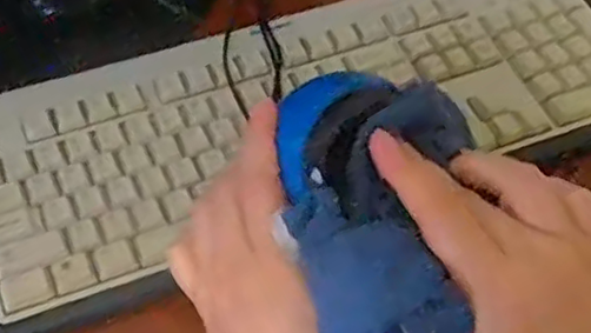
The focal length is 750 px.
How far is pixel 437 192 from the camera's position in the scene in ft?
1.081

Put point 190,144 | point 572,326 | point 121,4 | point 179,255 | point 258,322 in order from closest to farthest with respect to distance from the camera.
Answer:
point 572,326 < point 258,322 < point 179,255 < point 190,144 < point 121,4

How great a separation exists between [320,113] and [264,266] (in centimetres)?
7.7

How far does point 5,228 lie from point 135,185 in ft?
0.256

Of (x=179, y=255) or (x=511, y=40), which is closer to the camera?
(x=179, y=255)

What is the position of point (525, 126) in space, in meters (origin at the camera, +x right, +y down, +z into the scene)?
(0.144, -0.026, 0.497)

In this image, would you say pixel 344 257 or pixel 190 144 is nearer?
pixel 344 257

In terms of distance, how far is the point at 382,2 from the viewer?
1.752 ft

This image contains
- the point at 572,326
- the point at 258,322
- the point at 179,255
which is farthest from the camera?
the point at 179,255

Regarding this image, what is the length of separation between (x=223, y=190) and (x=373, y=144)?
0.086m

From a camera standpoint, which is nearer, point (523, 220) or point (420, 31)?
point (523, 220)

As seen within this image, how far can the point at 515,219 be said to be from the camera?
328 millimetres

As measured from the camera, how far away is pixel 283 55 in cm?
49.8

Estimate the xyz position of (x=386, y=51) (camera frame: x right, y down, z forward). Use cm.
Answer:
(5.9, -7.6, 50.1)

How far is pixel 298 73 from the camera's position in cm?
49.1

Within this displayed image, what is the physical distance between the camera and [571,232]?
32.7 centimetres

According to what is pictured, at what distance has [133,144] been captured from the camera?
44.4 centimetres

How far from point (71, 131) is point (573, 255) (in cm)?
28.2

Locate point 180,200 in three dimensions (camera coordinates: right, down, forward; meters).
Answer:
(-0.067, 0.020, 0.429)

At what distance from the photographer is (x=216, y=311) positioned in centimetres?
36.6

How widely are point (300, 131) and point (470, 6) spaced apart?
246mm

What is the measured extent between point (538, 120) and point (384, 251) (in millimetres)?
222

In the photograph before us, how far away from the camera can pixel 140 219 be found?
0.418 metres
